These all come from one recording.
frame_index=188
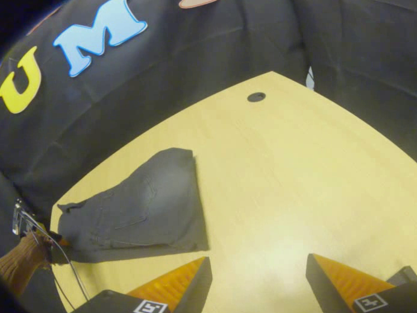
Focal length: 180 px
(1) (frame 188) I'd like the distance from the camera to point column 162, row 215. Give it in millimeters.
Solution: 249 mm
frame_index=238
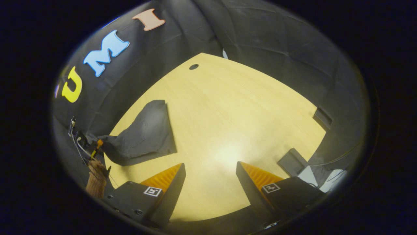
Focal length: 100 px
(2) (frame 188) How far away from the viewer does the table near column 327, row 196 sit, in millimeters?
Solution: 201 mm
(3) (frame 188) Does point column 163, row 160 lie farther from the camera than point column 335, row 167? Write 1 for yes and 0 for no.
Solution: 1
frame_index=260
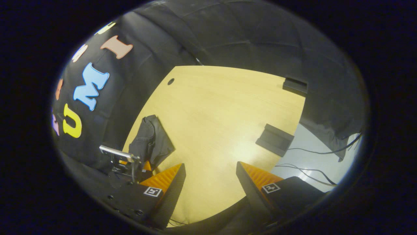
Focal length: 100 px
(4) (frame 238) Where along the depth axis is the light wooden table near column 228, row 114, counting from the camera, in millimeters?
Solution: 238 mm
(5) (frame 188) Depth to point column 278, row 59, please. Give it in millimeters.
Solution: 513 mm
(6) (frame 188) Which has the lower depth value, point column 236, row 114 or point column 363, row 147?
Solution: point column 363, row 147
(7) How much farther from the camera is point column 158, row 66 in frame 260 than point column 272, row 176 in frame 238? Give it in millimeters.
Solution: 413 mm
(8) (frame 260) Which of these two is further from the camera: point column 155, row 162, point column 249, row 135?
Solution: point column 155, row 162
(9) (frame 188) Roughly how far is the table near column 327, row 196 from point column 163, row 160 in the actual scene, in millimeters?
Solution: 271 mm
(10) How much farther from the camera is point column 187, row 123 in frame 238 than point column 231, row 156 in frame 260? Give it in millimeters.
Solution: 36 mm
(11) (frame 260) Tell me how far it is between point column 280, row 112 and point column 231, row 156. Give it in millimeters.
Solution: 180 mm
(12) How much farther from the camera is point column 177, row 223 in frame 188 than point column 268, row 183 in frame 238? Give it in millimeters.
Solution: 169 mm
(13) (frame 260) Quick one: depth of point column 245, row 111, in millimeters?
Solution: 245 mm
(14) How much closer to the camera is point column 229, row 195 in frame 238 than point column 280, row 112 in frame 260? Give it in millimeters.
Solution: 27 mm
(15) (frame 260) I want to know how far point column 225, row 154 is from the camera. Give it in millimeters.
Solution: 237 mm
